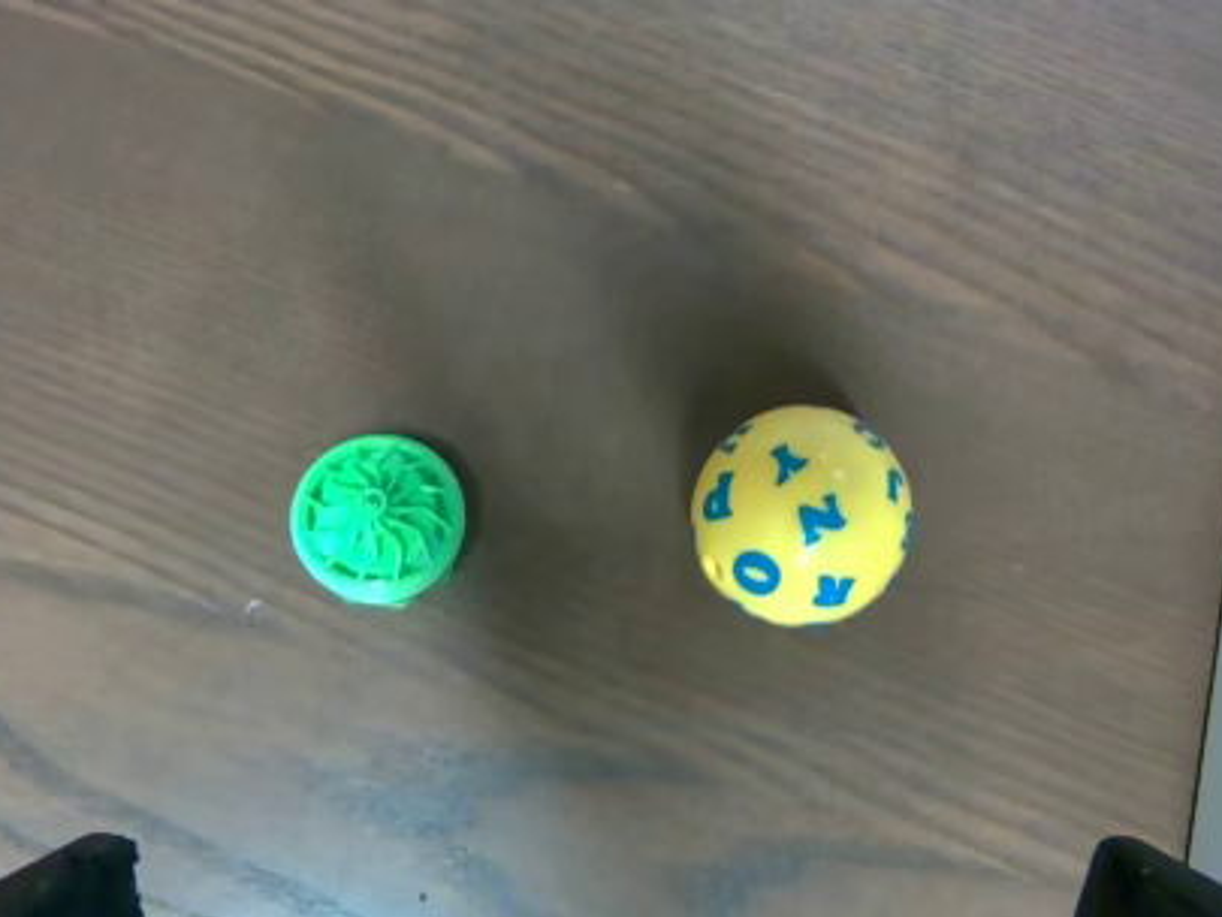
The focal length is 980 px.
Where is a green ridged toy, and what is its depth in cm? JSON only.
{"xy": [375, 520], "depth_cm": 29.0}
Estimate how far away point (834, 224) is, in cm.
35.9
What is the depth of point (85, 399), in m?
0.319
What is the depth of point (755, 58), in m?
0.373
